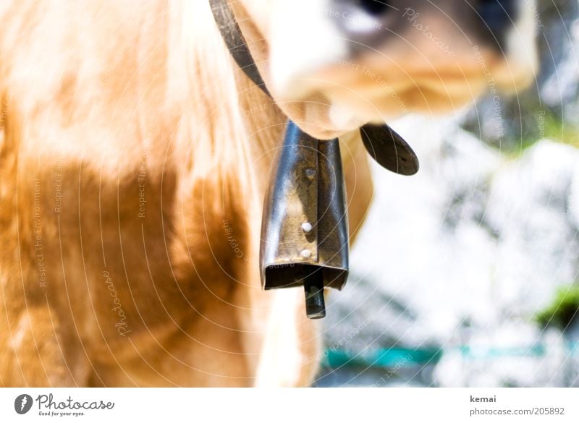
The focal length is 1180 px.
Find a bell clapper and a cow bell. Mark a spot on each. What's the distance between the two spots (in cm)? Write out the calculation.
Bell clapper: pixel (314, 296), depth ~ 118.8 cm
Cow bell: pixel (306, 220), depth ~ 115.2 cm
Offset across the image ~ 7.7 cm
Depth offset = 118.8 - 115.2 = 3.6 cm
Distance = sqrt(offset across the image**2 + depth offset**2) = sqrt(7.7**2 + 3.6**2) = 8.5 cm
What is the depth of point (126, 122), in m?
1.307
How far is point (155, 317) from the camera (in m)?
1.323
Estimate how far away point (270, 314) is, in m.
1.376
